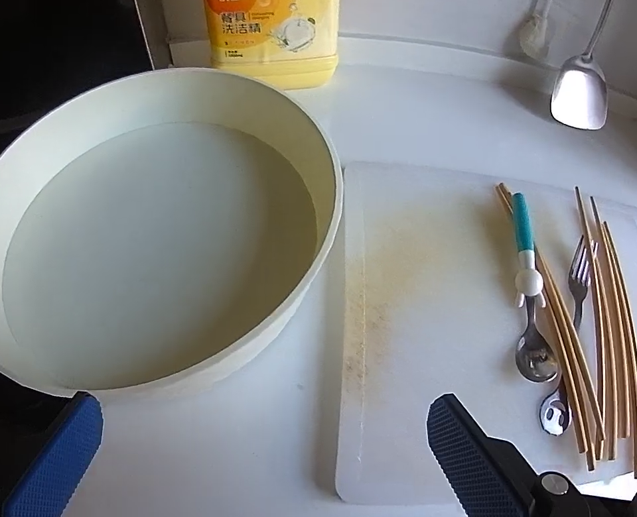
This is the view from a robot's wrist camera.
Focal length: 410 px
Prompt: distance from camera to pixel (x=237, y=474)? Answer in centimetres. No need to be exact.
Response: 22

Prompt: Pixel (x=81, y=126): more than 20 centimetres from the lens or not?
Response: Yes

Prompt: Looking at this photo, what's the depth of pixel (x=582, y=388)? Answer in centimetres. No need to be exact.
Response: 24

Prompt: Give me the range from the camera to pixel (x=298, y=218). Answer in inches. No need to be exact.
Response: 12

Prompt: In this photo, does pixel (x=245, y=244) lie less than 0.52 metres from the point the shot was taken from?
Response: Yes

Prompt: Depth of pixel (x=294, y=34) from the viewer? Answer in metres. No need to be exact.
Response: 0.37

